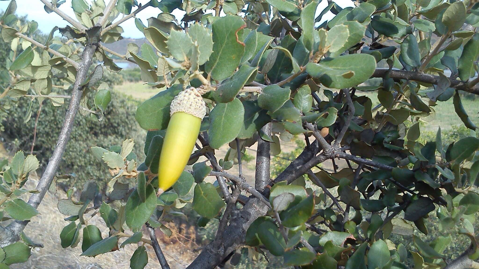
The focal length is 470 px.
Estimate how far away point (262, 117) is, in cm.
21.2
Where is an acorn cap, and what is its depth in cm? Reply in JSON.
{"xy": [188, 103], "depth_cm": 18.3}
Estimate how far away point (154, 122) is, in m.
0.196
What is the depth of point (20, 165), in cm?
26.9
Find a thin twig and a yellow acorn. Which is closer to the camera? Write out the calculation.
Thin twig: pixel (263, 160), depth: about 29.7 cm
Yellow acorn: pixel (180, 136), depth: about 18.1 cm
Compare the depths: 18.1 < 29.7
Closer to the camera: yellow acorn
